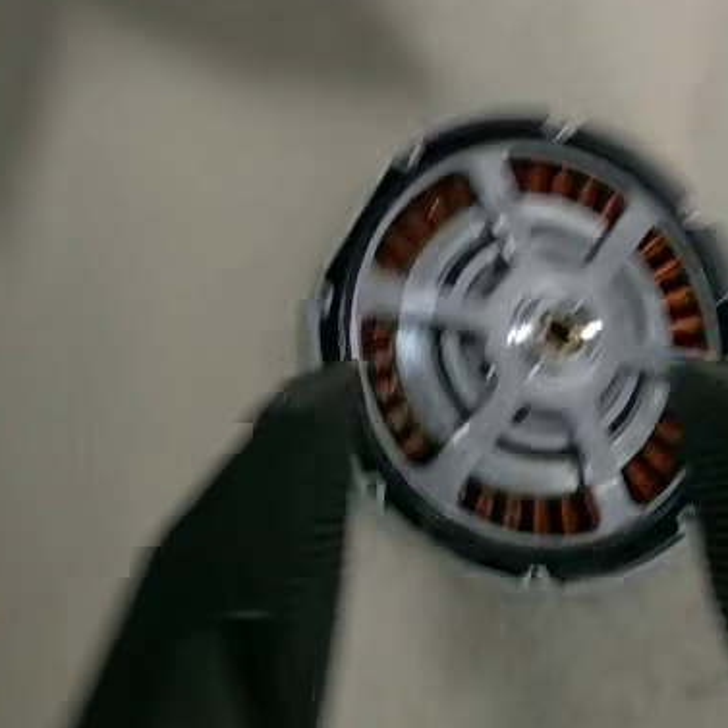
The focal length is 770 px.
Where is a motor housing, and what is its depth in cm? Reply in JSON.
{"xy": [400, 252], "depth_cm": 15.0}
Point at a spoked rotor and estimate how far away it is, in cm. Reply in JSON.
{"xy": [537, 333], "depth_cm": 14.9}
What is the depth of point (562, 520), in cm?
14.3
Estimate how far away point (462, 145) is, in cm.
15.3
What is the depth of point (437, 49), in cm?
19.1
